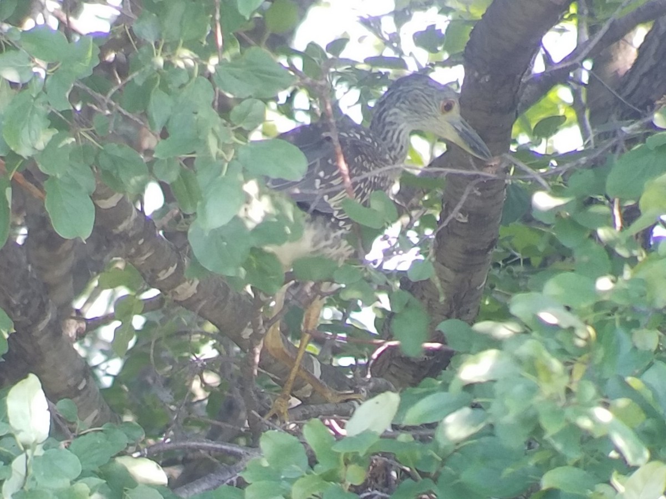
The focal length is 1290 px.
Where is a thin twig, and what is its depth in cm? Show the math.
Position in the image: (197, 446)
Endpoints: (135, 453), (257, 450)
Apparent size = √((257 − 135)² + (453 − 450)²) = 122 px
Actual size ≈ 11.3 cm
Depth = focal length × actual size ÷ apparent size = 1290 × 11.3 ÷ 122 = 119.5 cm
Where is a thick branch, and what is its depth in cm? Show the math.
Position in the image: (188, 289)
Endpoints: (92, 199), (346, 387)
Apparent size = √((346 − 92)² + (387 − 199)²) = 316 px
Actual size ≈ 34.5 cm
Depth = focal length × actual size ÷ apparent size = 1290 × 34.5 ÷ 316 = 140.8 cm
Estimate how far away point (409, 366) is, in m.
1.511
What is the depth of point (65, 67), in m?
0.974
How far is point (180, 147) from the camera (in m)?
0.970
